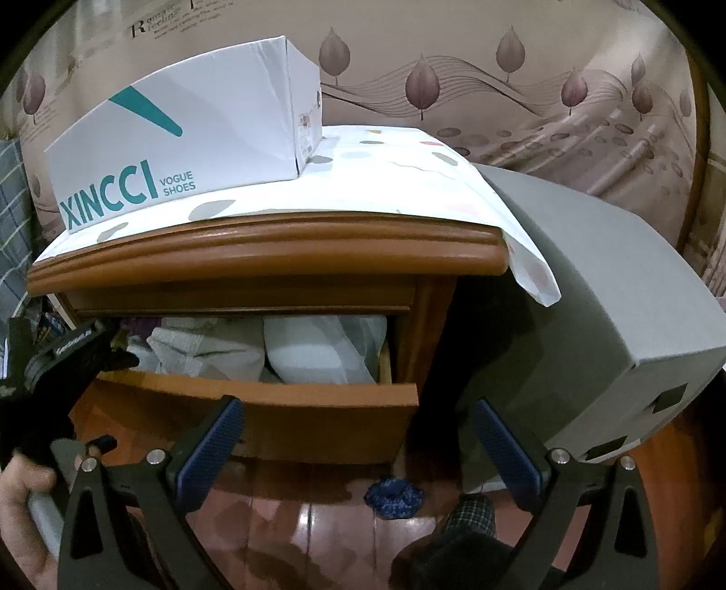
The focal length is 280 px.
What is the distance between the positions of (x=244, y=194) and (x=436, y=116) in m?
0.409

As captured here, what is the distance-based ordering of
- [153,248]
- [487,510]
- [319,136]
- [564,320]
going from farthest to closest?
1. [487,510]
2. [319,136]
3. [564,320]
4. [153,248]

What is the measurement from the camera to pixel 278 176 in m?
0.179

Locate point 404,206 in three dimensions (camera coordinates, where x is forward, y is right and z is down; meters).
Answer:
(0.136, 0.024, -0.055)

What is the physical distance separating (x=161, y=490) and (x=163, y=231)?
0.147 m

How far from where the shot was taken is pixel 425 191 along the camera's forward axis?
15.9cm

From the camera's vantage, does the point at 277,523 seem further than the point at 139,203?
Yes

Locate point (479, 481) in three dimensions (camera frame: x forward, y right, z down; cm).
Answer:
(31.3, 17.1, 23.5)

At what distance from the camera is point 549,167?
0.371m

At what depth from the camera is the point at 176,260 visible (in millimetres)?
134

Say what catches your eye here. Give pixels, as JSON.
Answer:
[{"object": "white bag", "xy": [317, 349]}]

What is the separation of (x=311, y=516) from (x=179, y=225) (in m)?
0.493

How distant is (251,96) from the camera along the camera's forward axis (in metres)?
0.134

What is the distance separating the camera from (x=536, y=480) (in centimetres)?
5.5

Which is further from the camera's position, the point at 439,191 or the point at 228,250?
the point at 439,191

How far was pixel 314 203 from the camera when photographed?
13.8 centimetres

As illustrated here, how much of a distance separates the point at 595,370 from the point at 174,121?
0.345 meters

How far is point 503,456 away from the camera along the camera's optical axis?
0.076 metres
